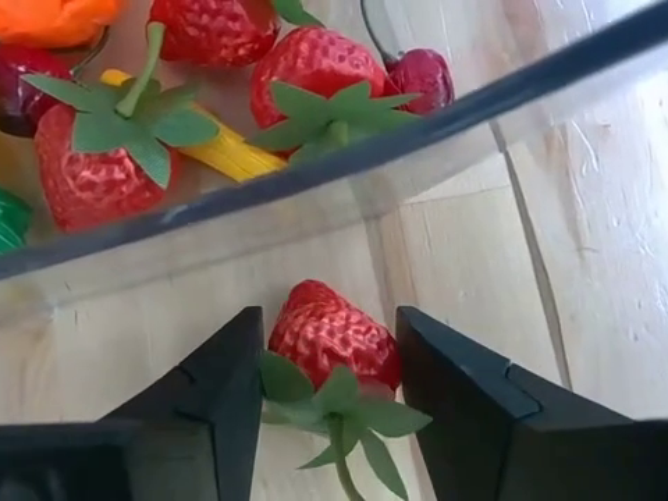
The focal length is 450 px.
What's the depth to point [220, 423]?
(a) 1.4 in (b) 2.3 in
b

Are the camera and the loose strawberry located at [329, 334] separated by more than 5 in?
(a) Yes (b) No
b

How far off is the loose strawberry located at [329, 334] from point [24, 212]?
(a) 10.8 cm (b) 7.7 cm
b

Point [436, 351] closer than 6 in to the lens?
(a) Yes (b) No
a

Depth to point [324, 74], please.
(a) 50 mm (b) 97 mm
b

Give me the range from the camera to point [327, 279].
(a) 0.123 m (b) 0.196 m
a

